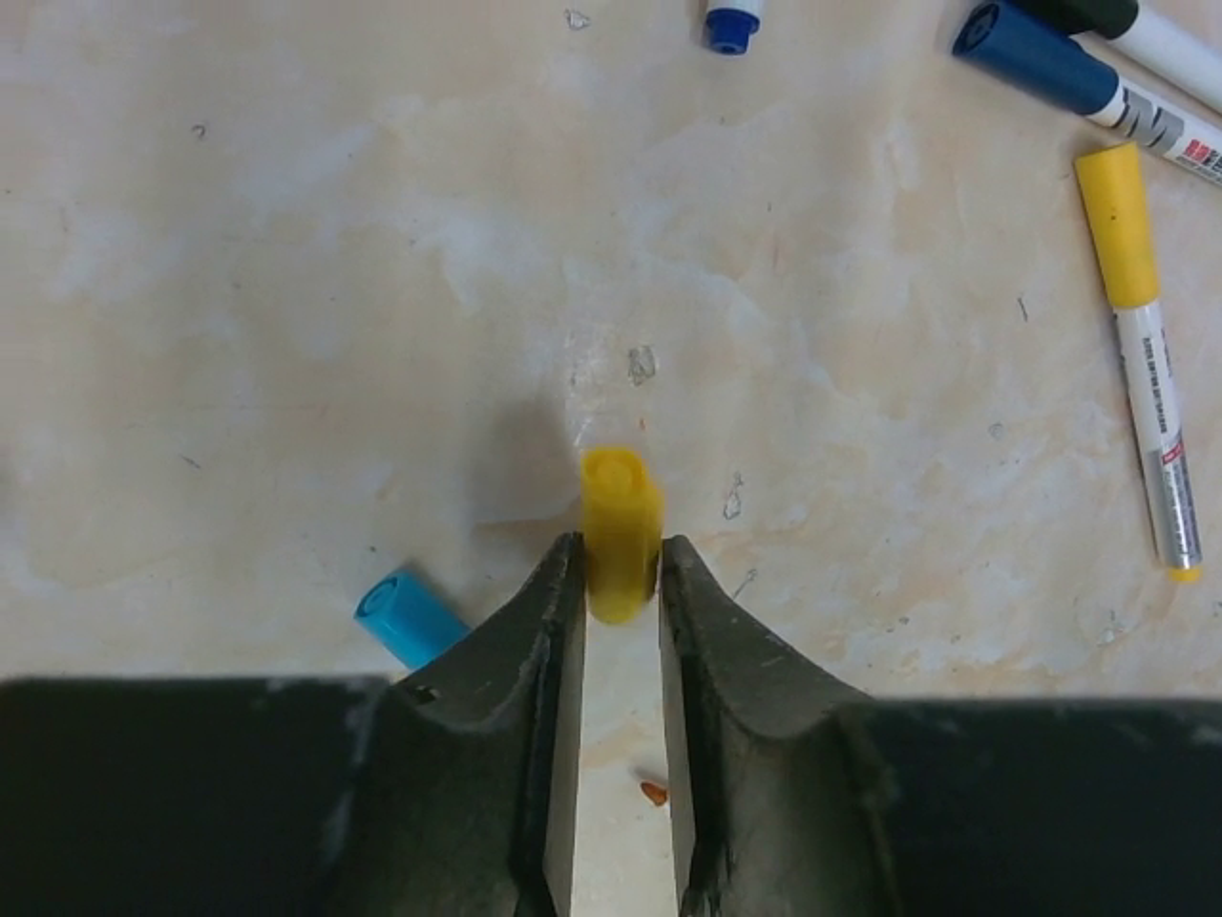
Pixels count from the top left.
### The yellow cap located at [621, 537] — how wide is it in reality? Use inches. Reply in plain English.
From the image, the width of the yellow cap located at [621, 537] is estimated at 0.6 in.

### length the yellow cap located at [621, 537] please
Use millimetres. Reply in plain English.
In the real world, the longest dimension of the yellow cap located at [621, 537] is about 34 mm.

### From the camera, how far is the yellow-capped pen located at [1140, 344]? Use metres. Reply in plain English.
Along the camera's viewing axis, the yellow-capped pen located at [1140, 344] is 0.193 m out.

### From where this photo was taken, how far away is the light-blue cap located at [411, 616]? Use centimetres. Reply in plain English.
From the lens, the light-blue cap located at [411, 616] is about 13.5 cm away.

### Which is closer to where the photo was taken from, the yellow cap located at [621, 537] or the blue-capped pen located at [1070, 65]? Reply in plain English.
The nearer to the camera, of the yellow cap located at [621, 537] and the blue-capped pen located at [1070, 65], is the yellow cap.

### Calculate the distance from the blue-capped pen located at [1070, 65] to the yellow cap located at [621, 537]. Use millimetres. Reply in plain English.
Between the blue-capped pen located at [1070, 65] and the yellow cap located at [621, 537], the distance is 141 mm.

